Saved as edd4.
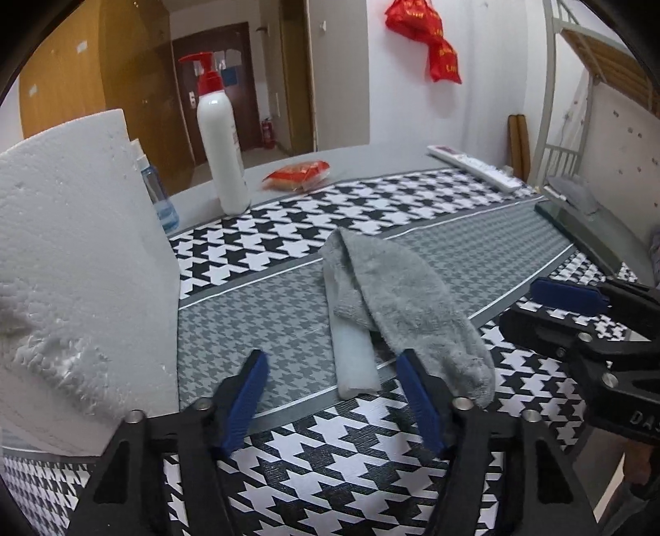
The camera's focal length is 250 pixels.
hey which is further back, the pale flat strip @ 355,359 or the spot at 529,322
Looks like the pale flat strip @ 355,359.

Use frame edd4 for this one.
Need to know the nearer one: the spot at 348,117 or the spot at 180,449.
The spot at 180,449 is the nearer one.

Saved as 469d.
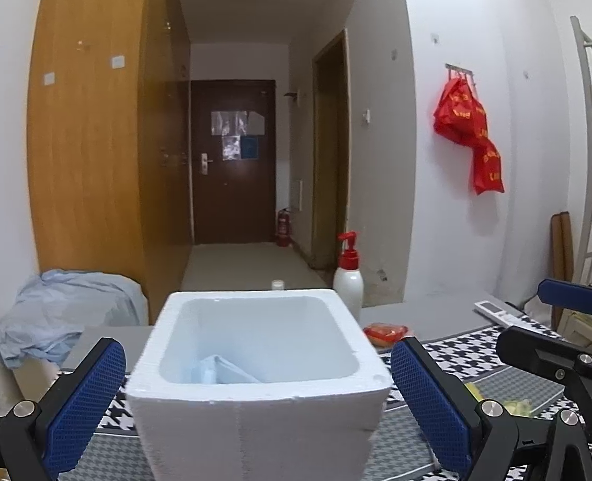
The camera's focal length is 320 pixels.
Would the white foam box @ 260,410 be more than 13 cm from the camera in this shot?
yes

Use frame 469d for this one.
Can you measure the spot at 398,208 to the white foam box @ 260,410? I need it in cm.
About 156.0 cm.

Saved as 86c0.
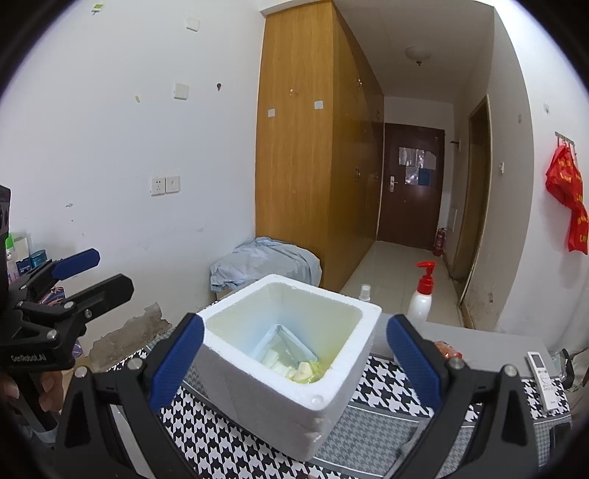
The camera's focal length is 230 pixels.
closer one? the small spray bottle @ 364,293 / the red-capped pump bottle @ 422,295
The red-capped pump bottle is nearer.

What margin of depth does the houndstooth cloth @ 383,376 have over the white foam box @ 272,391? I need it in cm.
The houndstooth cloth @ 383,376 is 17.7 cm farther back.

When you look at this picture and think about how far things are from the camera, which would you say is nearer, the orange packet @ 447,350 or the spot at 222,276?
The closer one is the orange packet @ 447,350.

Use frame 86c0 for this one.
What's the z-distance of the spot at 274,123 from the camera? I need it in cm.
Somewhere near 141.8 cm.

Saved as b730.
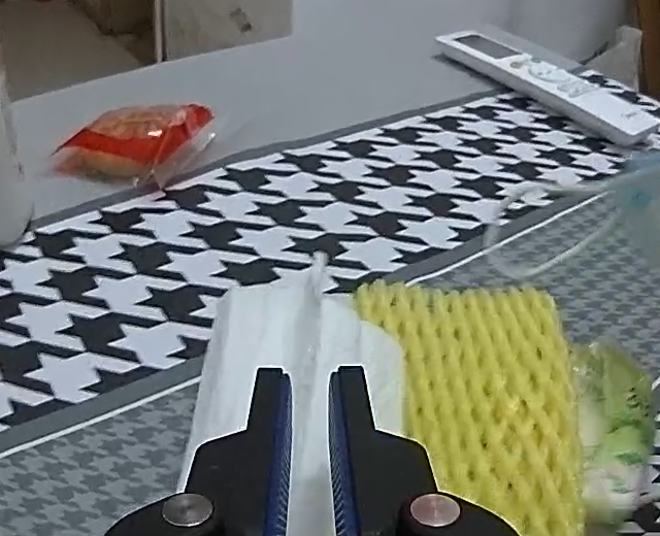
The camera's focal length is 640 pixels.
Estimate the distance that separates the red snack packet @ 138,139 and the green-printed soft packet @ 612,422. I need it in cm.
Roughly 26.2 cm in a straight line.

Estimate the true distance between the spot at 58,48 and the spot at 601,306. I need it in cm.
Roughly 274.3 cm.

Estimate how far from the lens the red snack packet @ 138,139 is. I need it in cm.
The red snack packet @ 138,139 sits about 32.0 cm away.

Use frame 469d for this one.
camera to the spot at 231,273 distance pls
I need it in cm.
Approximately 295.9 cm.

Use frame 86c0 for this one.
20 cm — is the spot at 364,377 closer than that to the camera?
no

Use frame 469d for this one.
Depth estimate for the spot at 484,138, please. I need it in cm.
I'd say 136.7 cm.

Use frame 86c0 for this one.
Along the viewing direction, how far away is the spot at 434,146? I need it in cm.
I'd say 286.1 cm.

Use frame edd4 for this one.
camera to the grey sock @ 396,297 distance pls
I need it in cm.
I'd estimate 14.9 cm.

